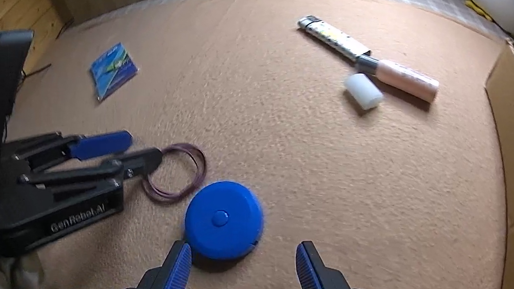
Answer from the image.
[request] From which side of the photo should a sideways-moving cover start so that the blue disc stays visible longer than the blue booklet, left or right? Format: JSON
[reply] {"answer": "left"}
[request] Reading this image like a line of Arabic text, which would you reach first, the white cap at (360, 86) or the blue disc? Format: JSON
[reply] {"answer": "the white cap"}
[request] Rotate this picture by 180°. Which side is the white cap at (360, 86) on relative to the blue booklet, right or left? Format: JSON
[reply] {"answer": "left"}
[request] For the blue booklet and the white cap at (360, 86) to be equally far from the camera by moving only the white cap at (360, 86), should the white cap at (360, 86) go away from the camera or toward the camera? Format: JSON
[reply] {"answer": "away from the camera"}
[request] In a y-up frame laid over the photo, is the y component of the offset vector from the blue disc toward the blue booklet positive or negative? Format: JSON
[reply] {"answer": "positive"}
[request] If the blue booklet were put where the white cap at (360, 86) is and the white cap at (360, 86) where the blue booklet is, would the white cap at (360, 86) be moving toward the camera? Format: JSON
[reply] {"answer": "no"}
